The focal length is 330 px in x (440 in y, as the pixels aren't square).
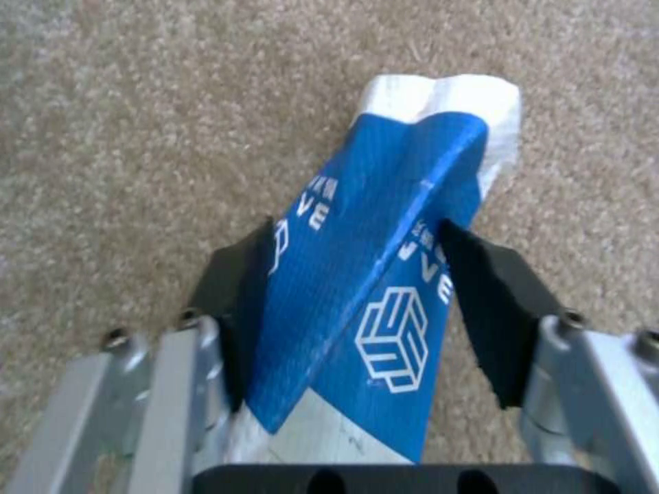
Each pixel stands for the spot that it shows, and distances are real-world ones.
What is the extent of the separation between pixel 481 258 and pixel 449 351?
6.7 cm

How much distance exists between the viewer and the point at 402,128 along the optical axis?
0.14m

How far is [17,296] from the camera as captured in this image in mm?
157

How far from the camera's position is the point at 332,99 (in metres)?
0.18

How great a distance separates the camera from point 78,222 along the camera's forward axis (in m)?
0.16

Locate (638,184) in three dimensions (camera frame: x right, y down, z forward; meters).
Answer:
(0.167, -0.023, 0.178)

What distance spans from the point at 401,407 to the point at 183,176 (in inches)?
5.25

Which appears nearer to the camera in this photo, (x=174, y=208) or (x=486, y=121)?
(x=486, y=121)

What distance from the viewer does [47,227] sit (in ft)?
0.54

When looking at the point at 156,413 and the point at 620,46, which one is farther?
the point at 620,46

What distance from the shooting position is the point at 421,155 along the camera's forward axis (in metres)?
0.13

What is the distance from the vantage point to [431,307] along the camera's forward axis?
0.13m

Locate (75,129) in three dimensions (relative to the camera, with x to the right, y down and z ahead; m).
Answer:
(-0.134, -0.045, 0.173)

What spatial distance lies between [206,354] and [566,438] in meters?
0.09

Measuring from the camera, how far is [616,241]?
17.2cm

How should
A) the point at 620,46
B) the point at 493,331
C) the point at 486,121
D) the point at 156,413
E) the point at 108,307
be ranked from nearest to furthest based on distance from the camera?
the point at 156,413 < the point at 493,331 < the point at 486,121 < the point at 108,307 < the point at 620,46

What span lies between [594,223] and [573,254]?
1.8 centimetres

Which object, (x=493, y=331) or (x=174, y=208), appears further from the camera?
(x=174, y=208)

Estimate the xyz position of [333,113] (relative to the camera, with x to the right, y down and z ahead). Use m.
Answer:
(0.002, -0.053, 0.180)

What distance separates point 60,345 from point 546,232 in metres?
0.24

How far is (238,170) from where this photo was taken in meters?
0.17

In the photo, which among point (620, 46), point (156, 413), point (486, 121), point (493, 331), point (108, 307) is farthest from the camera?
point (620, 46)

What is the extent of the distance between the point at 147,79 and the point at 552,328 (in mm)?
200
